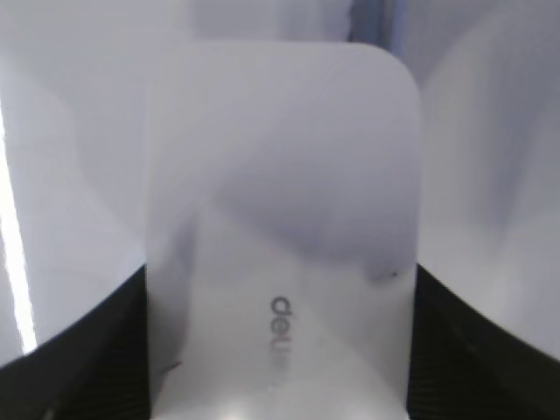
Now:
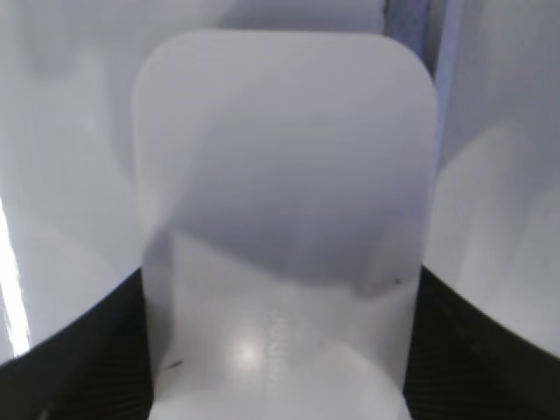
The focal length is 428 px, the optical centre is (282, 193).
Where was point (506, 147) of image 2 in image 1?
[482, 90]
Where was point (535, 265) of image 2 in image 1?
[505, 195]
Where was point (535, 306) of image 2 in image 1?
[504, 233]
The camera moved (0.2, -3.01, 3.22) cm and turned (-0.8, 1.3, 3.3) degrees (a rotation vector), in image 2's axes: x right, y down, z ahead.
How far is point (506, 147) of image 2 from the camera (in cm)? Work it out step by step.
In image 1: (482, 90)
Lens distortion: small
Without the rotation = (482, 90) rotated by (0.8, -1.3, -3.3) degrees = (465, 74)
Disparity in y = 74 - 147 = -73 px
Pixels from centre = 74 - 193 = -119 px
Depth = (focal length * move down - pixels from centre * move ahead) / disparity = (428 * (-3.01) - (-119) * 3.22) / (-73) = (-1288.28 - (-383.18)) / (-73) = -905.1 / (-73) = 12.4 cm
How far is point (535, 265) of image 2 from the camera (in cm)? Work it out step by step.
In image 1: (505, 195)
Lens distortion: small
Without the rotation = (505, 195) rotated by (0.8, -1.3, -3.3) degrees = (492, 177)
Disparity in y = 177 - 265 = -88 px
Pixels from centre = 177 - 193 = -16 px
Depth = (focal length * move down - pixels from centre * move ahead) / disparity = (428 * (-3.01) - (-16) * 3.22) / (-88) = (-1288.28 - (-51.52)) / (-88) = -1236.76 / (-88) = 14.1 cm
